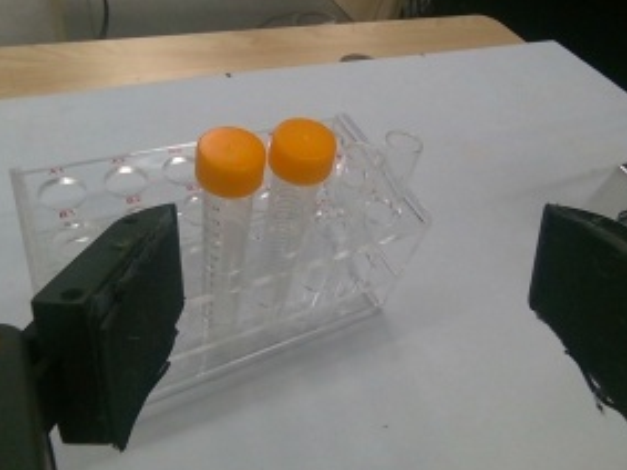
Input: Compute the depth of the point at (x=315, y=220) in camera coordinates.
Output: Roughly 7.8 inches.
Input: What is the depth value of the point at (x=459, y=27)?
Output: Roughly 22.7 inches.
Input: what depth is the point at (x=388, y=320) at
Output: Roughly 10.2 inches.
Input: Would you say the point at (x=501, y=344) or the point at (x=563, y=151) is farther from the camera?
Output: The point at (x=563, y=151).
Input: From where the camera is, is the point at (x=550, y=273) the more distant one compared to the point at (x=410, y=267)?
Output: No.
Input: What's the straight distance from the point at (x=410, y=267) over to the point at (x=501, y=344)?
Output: Roughly 2.6 inches.
